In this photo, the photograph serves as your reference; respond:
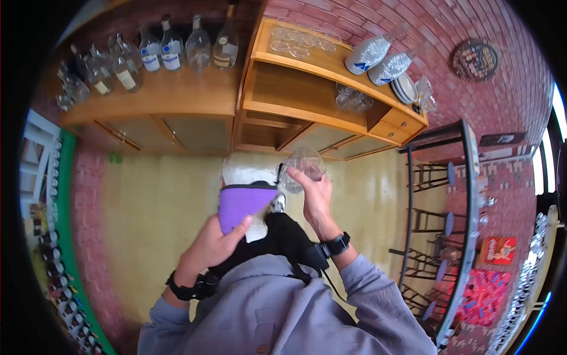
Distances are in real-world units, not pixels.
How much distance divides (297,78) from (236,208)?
0.643m

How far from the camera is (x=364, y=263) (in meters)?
0.339

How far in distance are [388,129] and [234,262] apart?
0.875m

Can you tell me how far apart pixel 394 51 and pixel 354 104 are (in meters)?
0.333

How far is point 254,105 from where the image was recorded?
620 mm

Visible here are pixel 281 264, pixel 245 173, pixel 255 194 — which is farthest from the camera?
pixel 245 173

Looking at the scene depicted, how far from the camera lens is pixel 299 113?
67.9cm

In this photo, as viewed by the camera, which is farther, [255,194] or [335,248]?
[335,248]

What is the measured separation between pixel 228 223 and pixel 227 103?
1.612 ft

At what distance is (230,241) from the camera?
24.6cm

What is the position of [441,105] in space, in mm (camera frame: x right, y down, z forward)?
(982, -527, 851)

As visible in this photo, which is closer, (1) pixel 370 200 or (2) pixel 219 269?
(2) pixel 219 269

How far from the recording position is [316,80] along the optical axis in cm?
71.2

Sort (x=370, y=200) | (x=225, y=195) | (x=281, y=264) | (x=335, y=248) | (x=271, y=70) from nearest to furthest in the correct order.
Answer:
(x=225, y=195), (x=335, y=248), (x=281, y=264), (x=271, y=70), (x=370, y=200)

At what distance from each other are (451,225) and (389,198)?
0.841 m

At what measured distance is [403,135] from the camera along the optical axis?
85.4 centimetres

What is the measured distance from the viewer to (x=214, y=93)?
1.845 feet

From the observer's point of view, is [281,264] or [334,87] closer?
[281,264]

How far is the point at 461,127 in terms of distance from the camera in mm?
990

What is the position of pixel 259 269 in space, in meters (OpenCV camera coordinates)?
(-0.082, 0.189, 0.360)

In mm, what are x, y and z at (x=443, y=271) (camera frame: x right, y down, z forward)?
(1792, 1071, 1472)

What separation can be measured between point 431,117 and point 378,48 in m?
0.933

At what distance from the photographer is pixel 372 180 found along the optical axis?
1748 millimetres
